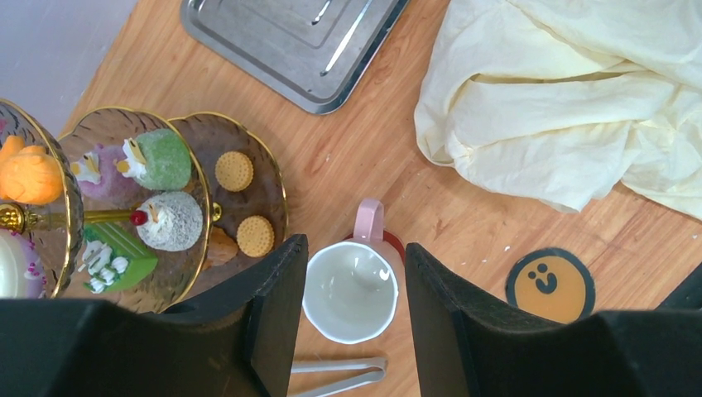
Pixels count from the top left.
**Find the distance between the point at (338, 364) and the point at (596, 103). (in m)**
0.352

**Tell me if the point at (609, 133) is beyond 0.6 m from the camera. Return a boolean.**
False

**the depth at the point at (560, 262), in m?**
0.356

**What's the depth of the point at (507, 90) in this frame, in m?**
0.283

**Let me check the distance from the point at (384, 318) to the point at (609, 133). (in m)**
0.221

